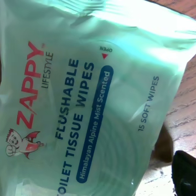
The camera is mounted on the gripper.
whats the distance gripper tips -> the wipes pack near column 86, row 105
4.1 cm.
